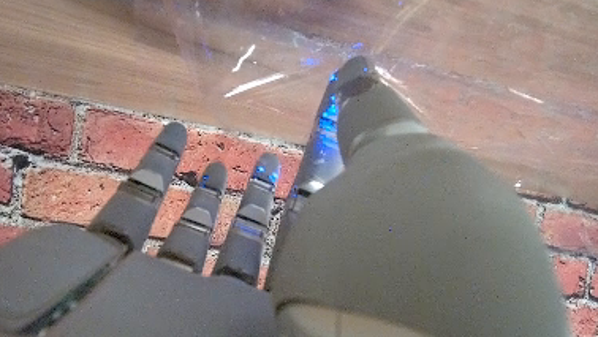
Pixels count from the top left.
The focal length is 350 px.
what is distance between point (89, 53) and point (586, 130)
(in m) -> 0.340
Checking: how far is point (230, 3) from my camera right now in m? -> 0.153
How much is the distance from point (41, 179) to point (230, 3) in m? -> 0.341
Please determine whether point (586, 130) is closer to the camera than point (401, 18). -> No
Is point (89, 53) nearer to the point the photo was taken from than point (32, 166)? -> Yes
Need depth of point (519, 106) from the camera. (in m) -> 0.235
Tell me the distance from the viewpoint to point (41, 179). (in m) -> 0.363
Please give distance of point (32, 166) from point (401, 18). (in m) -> 0.400
